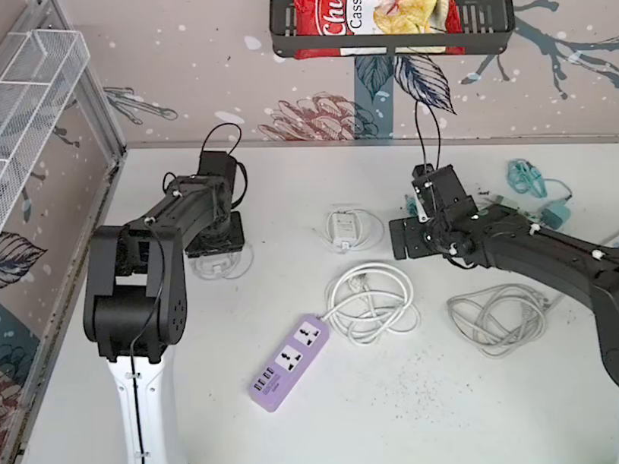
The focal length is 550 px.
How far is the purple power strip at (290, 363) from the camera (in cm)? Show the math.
Actual size: about 17.2 cm
Endpoints: (259, 409), (320, 317)
Size in pixels = sqrt((320 - 259)^2 + (409 - 317)^2) = 110 px
Distance from the camera = focal length * actual size / size in pixels = 550 * 17.2 / 110 = 86.0 cm
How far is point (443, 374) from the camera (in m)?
0.90
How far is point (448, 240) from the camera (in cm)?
74.4
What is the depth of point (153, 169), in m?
1.23
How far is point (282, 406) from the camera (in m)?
0.87
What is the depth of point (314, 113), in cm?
124.4
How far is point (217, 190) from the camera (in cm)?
80.0
